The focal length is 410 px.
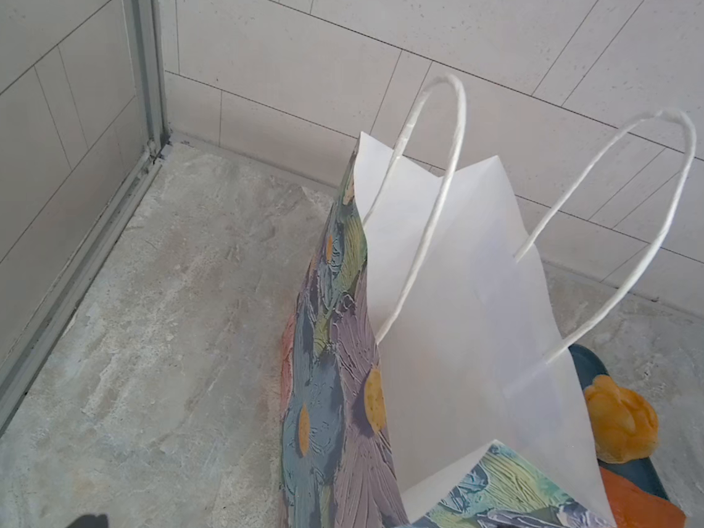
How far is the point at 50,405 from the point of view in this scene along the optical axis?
35.4 cm

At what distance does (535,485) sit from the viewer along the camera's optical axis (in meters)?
0.186

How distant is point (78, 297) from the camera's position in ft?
1.394

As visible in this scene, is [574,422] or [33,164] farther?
[33,164]

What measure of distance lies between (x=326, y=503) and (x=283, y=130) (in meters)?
0.489

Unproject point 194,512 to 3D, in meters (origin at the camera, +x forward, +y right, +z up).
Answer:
(0.349, -0.146, -0.214)

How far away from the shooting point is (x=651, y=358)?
0.635m

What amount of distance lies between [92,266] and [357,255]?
37.4 cm

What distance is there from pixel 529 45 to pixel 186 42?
0.406 metres

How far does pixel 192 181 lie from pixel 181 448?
334mm

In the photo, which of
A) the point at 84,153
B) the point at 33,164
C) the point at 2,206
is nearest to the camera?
the point at 2,206

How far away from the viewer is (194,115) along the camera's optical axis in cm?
60.4

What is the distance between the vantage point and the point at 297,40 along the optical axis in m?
0.517

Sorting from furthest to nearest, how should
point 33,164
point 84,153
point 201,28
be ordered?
point 201,28, point 84,153, point 33,164

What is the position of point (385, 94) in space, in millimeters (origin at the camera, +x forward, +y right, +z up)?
(552, 37, 198)

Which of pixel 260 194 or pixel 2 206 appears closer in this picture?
pixel 2 206

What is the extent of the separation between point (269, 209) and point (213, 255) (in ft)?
0.356

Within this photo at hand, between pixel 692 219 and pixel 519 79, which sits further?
pixel 692 219

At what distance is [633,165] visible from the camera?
578 millimetres

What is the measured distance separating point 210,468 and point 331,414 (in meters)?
0.205

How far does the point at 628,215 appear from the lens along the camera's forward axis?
631 millimetres

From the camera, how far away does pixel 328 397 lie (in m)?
0.251

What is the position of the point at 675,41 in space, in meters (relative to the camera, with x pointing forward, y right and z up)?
(0.478, 0.316, 0.204)
